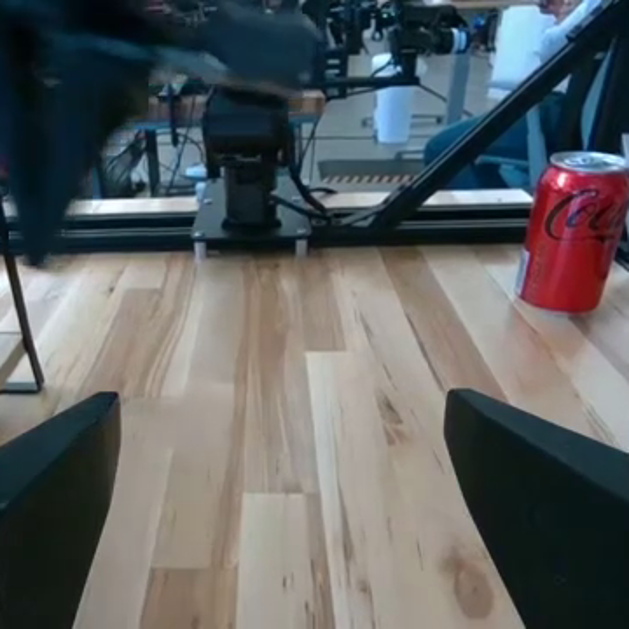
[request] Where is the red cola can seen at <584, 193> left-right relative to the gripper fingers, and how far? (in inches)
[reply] Right: 9.8 in
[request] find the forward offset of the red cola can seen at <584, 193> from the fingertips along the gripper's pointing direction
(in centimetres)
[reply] 33.2 cm
